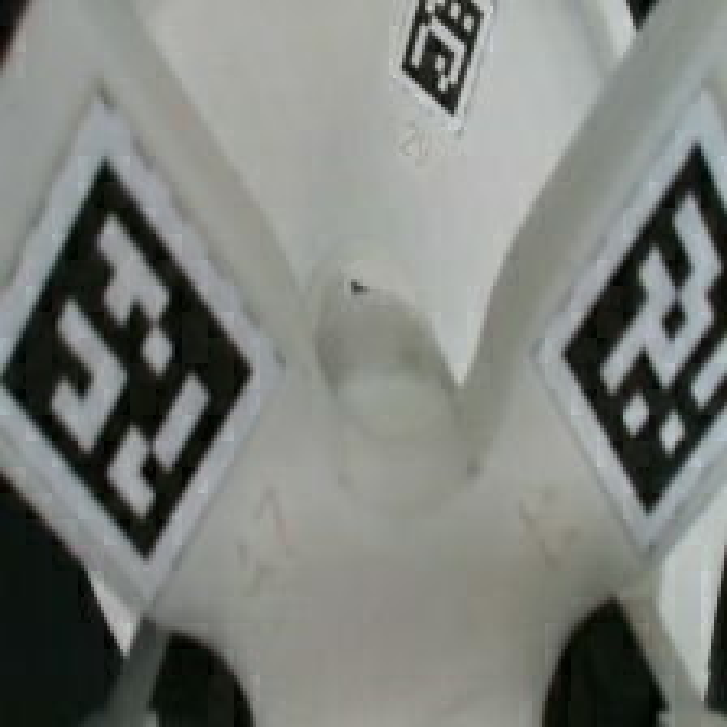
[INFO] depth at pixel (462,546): 6 centimetres
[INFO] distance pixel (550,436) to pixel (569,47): 13 centimetres
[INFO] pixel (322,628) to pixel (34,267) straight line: 4 centimetres
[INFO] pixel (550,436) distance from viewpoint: 6 centimetres
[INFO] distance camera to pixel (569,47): 17 centimetres
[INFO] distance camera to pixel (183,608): 6 centimetres
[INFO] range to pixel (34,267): 5 centimetres
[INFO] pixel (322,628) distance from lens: 6 centimetres
